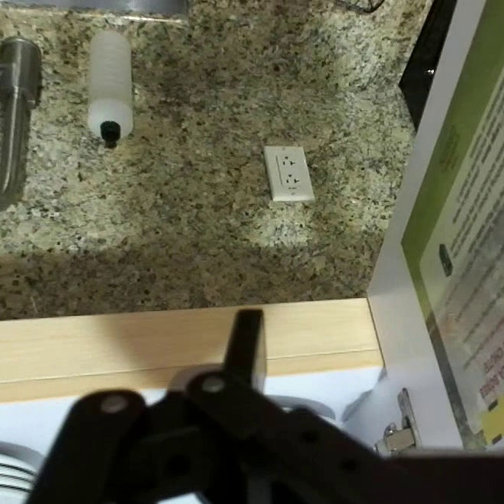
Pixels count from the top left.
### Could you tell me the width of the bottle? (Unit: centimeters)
My estimate is 5.7 cm.

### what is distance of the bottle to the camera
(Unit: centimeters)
Estimated at 83.7 cm.

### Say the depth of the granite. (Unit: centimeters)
It's about 79.6 cm away.

